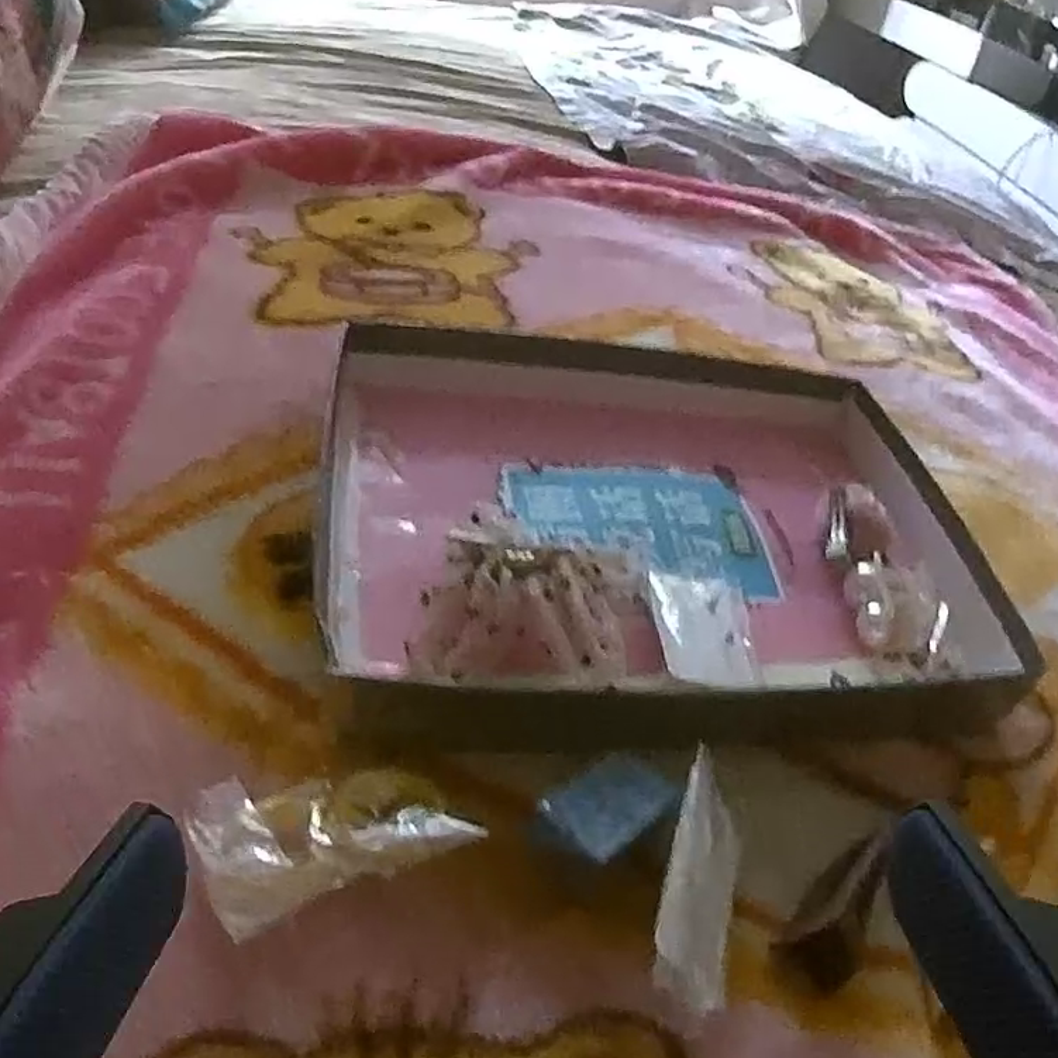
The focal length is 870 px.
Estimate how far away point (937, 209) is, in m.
0.885
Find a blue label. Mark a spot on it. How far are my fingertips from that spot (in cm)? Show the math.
Where the fingertips would meet: at (528, 804), depth ≈ 13.1 cm
Blue label: at (638, 524), depth ≈ 39.7 cm
Forward = object depth - fingertip depth = 39.7 - 13.1 = 26.6 cm
Right of the fingertips ≈ 5.0 cm
Down from the fingertips ≈ -5.9 cm
Total distance = sqrt(forward^2 + right^2 + down^2) = sqrt(26.6^2 + 5.0^2 + (-5.9)^2) = 27.7 cm
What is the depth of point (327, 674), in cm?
26.4
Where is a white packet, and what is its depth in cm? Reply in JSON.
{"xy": [696, 891], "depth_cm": 24.0}
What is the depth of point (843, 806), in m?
0.310
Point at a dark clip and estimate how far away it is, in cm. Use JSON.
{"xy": [837, 915], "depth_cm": 24.2}
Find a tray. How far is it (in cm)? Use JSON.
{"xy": [674, 716], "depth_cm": 29.5}
